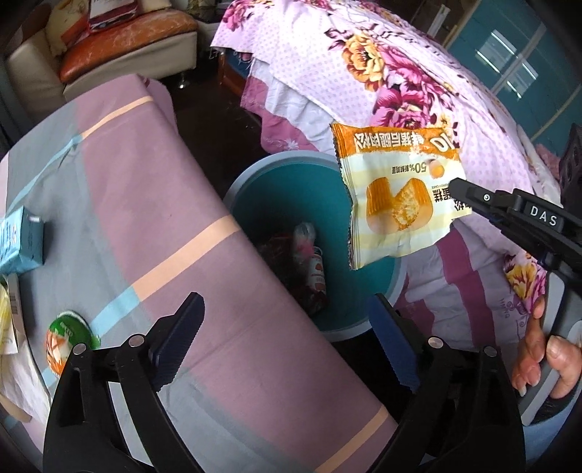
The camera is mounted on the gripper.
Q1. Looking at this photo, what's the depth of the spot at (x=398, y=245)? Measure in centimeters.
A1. It's 15.2cm away.

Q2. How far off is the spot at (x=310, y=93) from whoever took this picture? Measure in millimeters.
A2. Somewhere near 384mm.

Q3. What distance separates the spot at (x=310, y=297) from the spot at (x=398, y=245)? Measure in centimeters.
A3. About 24.4cm.

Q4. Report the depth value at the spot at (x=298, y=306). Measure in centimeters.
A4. I'd estimate 16.3cm.

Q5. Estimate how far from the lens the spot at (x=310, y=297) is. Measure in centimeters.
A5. Around 37.2cm.

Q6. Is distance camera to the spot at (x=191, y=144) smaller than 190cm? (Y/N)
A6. Y

